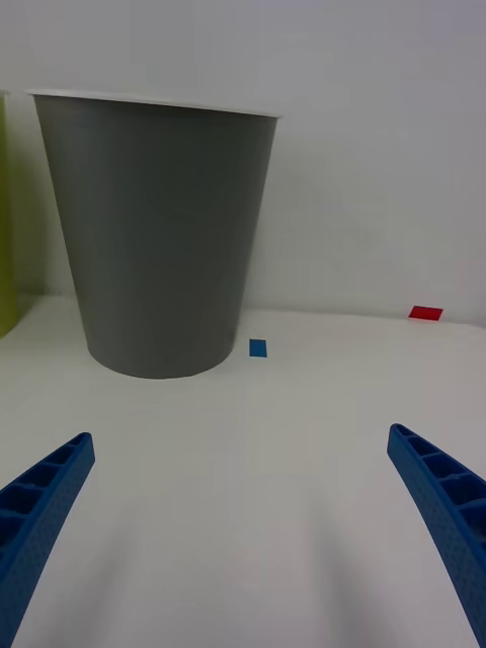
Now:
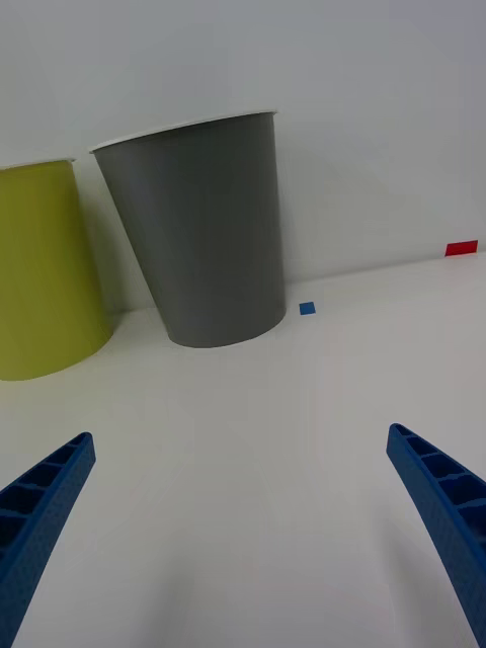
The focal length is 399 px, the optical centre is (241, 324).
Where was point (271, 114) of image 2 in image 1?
[275, 121]
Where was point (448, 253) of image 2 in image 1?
[412, 315]
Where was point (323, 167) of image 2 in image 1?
[312, 191]
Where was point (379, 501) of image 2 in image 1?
out of view
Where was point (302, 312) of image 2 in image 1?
[251, 352]
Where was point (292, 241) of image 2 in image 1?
[256, 262]
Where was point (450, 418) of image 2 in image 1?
[408, 563]
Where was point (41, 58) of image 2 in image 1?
out of view
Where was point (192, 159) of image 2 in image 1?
[166, 150]
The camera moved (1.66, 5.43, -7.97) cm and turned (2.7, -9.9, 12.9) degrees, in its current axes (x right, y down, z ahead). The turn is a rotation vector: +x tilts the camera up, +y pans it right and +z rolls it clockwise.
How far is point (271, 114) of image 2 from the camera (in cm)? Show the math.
In image 1: (275, 121)
Lens distortion: small
With the camera's turn undone = (275, 121) rotated by (-2.7, 9.9, -12.9) degrees = (299, 130)
Disparity in x = 299 - 271 = 28 px
Pixels from centre = 299 - 241 = 58 px
Depth = (focal length × move right - pixels from centre × move ahead) / disparity = (399 × 1.66 - 58 × (-7.97)) / 28 = (662.34 - (-462.26)) / 28 = 1124.6 / 28 = 40.2 cm
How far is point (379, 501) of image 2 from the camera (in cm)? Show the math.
In image 1: out of view, so can't triangulate
Depth by eye ≈ 23.2 cm
